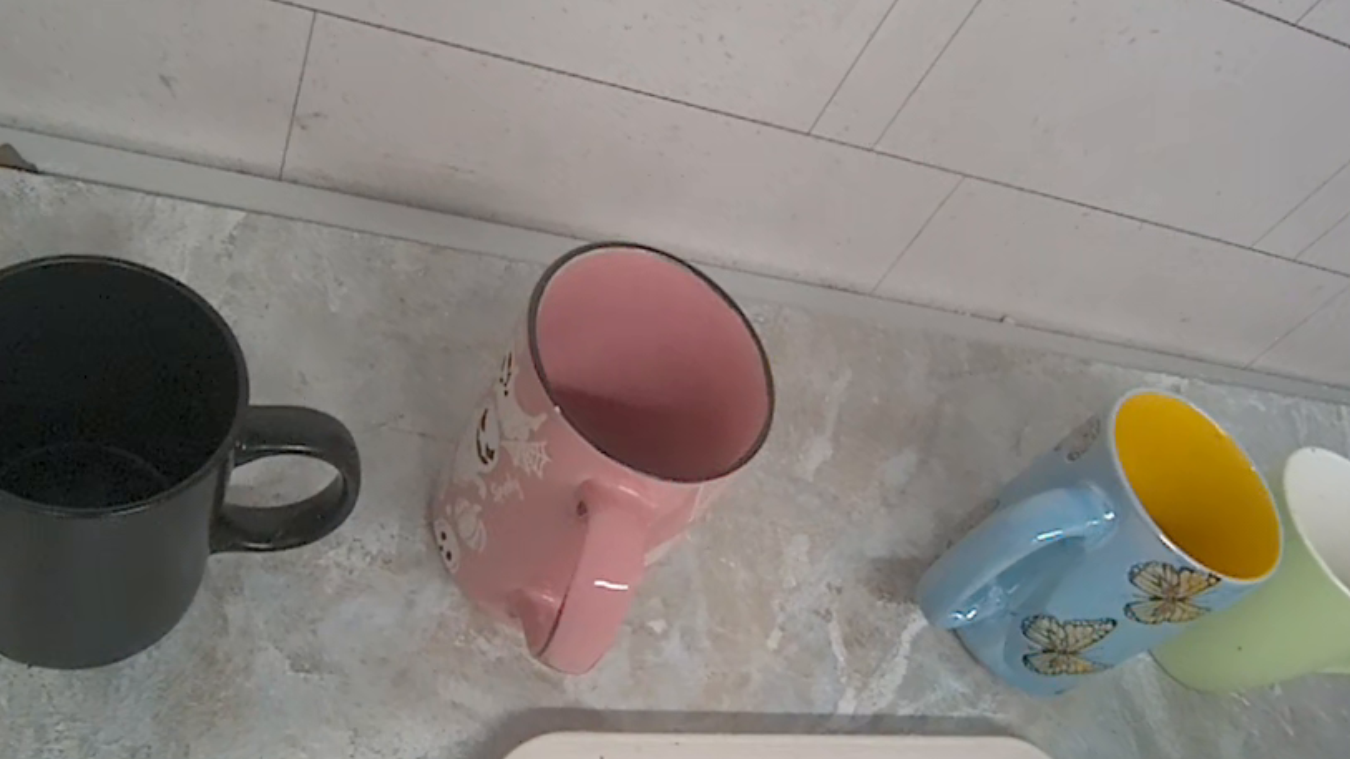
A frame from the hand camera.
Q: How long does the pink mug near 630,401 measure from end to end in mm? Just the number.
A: 133
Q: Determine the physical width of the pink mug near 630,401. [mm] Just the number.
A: 75
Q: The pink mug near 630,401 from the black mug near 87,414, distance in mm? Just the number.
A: 183
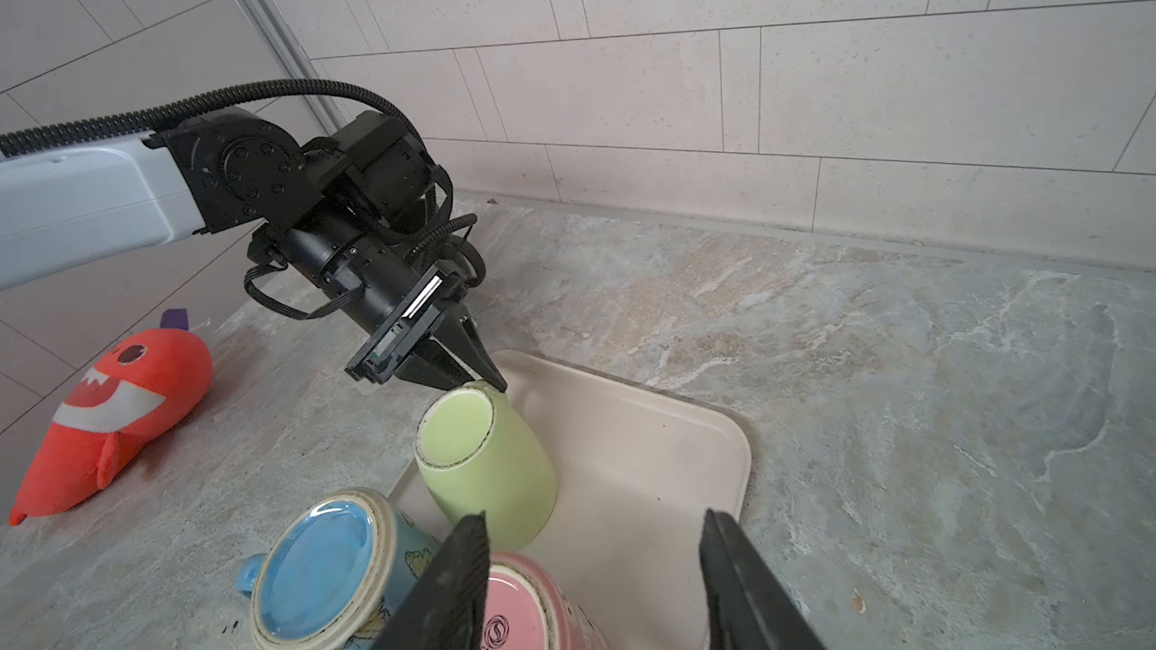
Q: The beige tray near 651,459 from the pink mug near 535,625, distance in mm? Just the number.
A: 177
